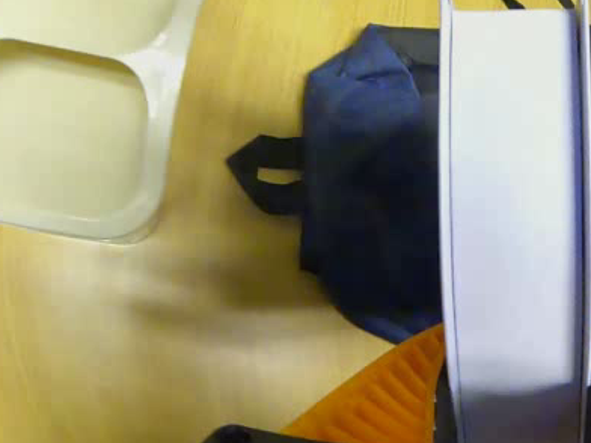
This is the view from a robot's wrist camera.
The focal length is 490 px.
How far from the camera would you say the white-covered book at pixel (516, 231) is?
Depth: 10.7 cm.

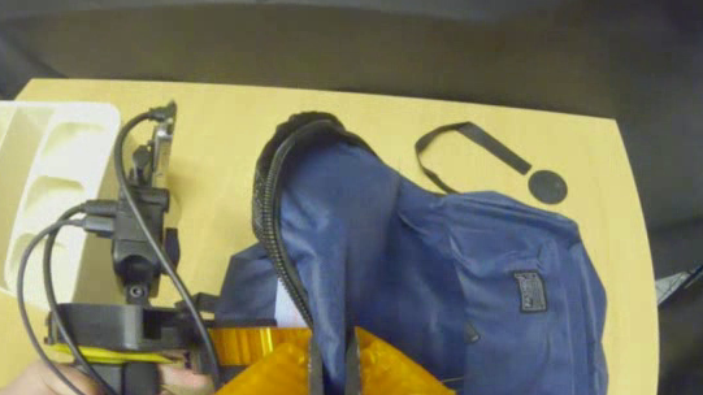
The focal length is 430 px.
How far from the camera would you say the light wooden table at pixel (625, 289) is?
Depth: 45.1 cm.

